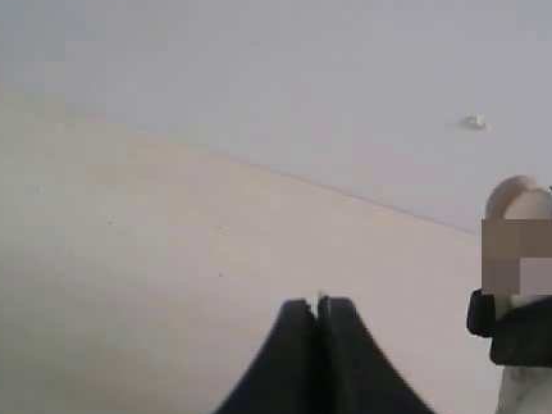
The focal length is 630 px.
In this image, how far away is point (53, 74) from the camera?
2.304 feet

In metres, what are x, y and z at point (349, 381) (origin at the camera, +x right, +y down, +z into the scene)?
(0.010, 0.023, 0.086)

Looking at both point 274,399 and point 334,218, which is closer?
point 274,399

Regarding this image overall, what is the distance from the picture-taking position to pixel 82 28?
0.670 m

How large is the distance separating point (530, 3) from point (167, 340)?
0.455 metres

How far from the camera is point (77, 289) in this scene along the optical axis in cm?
46.0

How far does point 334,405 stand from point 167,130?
653 millimetres

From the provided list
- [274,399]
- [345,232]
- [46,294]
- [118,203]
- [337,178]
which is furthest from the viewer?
[337,178]

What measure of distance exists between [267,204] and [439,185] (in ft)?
0.662

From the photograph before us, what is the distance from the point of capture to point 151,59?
675 millimetres

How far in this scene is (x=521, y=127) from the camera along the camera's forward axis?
2.142ft

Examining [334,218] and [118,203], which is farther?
[334,218]

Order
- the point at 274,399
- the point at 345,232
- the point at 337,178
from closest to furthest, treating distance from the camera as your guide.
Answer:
the point at 274,399
the point at 345,232
the point at 337,178

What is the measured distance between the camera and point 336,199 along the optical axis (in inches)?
27.62

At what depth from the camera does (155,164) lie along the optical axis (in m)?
0.660

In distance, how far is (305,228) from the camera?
621mm

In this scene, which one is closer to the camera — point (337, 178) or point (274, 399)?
point (274, 399)

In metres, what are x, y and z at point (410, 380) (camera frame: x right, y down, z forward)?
(0.098, 0.126, 0.463)

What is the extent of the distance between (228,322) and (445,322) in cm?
19.4

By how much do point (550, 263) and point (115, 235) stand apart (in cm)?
38.4

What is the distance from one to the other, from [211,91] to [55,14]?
0.178 m

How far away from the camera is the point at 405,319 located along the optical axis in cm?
52.9

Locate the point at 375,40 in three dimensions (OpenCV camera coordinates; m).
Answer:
(0.101, -0.169, 0.630)
